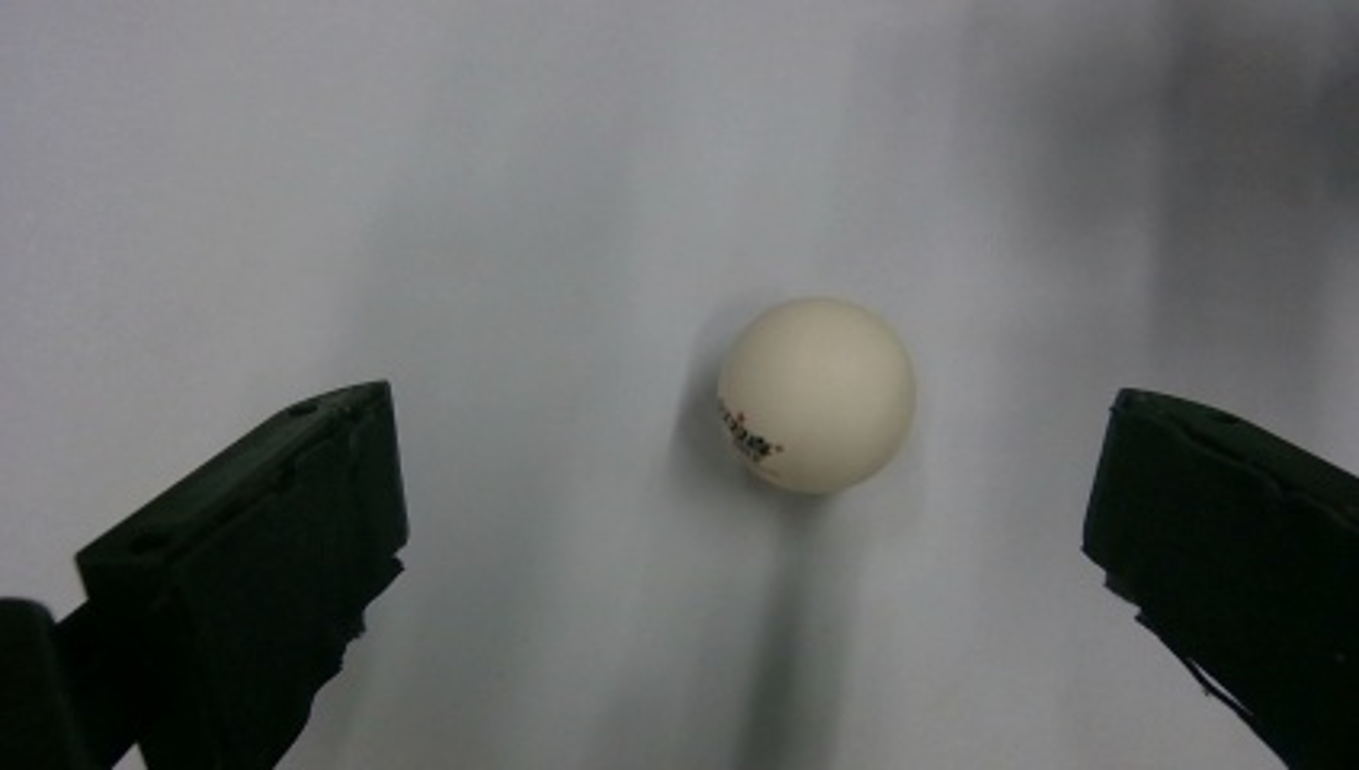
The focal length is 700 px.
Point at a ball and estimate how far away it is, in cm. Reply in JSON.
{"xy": [815, 396], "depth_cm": 12.7}
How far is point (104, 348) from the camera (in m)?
0.171
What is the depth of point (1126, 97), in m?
0.190
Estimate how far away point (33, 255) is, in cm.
17.9
